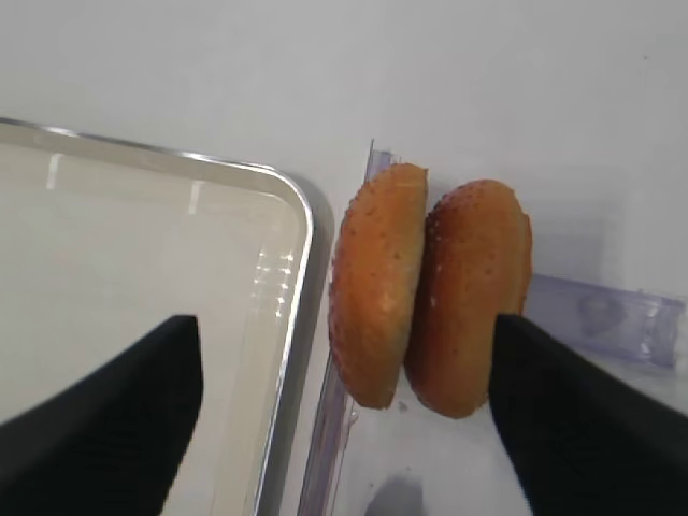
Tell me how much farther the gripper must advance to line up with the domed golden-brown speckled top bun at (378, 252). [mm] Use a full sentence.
To be level with the domed golden-brown speckled top bun at (378, 252), the gripper must still advance 48 mm.
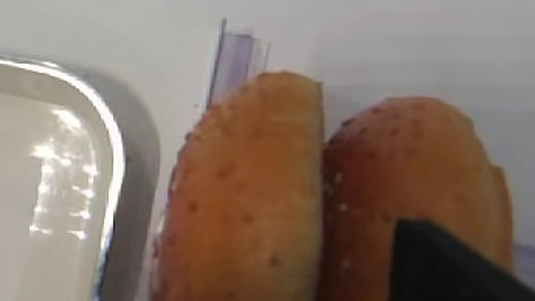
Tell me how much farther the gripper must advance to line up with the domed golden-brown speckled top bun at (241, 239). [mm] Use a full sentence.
To be level with the domed golden-brown speckled top bun at (241, 239), the gripper must still advance 9 mm.
